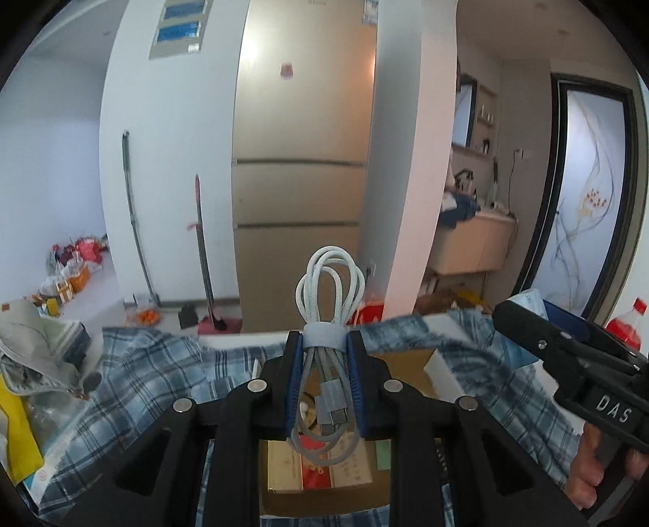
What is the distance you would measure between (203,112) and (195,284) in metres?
1.079

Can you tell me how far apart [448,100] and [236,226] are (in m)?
1.180

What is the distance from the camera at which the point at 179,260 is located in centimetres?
139.7

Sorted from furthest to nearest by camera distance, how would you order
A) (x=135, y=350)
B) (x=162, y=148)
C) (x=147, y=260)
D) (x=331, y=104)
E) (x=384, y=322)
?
(x=147, y=260), (x=162, y=148), (x=331, y=104), (x=384, y=322), (x=135, y=350)

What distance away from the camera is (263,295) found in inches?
42.51

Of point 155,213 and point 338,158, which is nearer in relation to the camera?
point 338,158

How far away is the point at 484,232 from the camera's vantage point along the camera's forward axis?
1.338 metres

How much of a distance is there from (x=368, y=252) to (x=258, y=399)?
1.523m

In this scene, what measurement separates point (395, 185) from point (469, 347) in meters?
1.055

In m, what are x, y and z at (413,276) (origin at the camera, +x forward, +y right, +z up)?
(1.376, 0.511, -0.018)

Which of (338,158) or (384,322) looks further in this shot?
(338,158)

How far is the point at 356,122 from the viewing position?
2.724 ft

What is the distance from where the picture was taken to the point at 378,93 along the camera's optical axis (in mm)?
1196

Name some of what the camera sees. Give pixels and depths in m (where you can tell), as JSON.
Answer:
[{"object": "red bottle", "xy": [627, 328]}, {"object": "coiled white cable", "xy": [329, 284]}, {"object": "blue plaid shirt", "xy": [142, 365], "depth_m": 0.247}, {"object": "open cardboard box", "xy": [402, 367], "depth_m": 0.319}, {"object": "pack", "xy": [529, 300], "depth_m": 0.121}]

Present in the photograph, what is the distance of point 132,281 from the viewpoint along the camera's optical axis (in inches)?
52.97

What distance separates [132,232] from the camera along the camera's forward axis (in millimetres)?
1208

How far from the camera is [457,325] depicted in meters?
0.444

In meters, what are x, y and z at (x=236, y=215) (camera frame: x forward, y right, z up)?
(0.891, -0.335, 0.221)
